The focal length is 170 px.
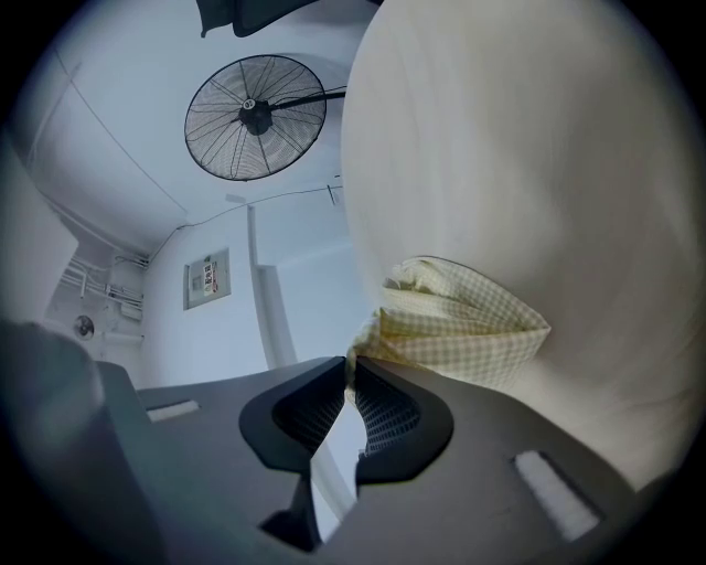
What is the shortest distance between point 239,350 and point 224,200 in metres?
1.288

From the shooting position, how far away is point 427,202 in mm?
156

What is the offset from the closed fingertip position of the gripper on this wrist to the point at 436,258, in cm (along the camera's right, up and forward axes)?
(9.3, 7.0, 6.1)

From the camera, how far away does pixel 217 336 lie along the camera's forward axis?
38.08 inches

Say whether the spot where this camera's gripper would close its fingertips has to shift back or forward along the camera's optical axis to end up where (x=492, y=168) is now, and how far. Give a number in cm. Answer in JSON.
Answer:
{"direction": "back", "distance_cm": 3.0}

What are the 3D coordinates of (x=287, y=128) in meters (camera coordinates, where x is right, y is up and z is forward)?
(-0.356, 0.761, 0.663)

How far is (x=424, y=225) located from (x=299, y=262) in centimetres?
125.4

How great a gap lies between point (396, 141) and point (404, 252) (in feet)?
0.498

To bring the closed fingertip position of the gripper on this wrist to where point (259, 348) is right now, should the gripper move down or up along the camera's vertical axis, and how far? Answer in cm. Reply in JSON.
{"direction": "down", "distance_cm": 43.6}

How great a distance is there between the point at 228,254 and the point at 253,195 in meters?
0.578

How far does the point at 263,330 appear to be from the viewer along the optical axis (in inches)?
40.93

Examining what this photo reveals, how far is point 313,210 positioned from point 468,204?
1.396m

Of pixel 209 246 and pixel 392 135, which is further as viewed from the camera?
pixel 209 246

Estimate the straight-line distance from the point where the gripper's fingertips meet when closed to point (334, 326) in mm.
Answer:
1116

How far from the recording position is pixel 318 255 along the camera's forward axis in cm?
132.8

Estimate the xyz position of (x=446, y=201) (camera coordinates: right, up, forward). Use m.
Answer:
(0.080, 0.065, 0.130)

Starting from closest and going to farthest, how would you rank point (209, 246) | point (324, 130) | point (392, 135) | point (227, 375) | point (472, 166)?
1. point (472, 166)
2. point (392, 135)
3. point (227, 375)
4. point (324, 130)
5. point (209, 246)

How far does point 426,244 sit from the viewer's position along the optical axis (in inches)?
7.25

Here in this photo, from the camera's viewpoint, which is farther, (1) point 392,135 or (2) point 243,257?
(2) point 243,257

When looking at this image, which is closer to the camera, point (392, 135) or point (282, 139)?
point (392, 135)

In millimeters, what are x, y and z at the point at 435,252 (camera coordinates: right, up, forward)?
(88, 25, 172)

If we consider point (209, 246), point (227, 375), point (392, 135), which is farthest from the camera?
point (209, 246)

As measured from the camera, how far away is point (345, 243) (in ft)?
4.385

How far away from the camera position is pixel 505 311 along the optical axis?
0.113 m

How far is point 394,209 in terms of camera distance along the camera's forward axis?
0.766 feet

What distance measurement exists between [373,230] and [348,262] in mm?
955

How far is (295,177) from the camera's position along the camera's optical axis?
1.288 metres
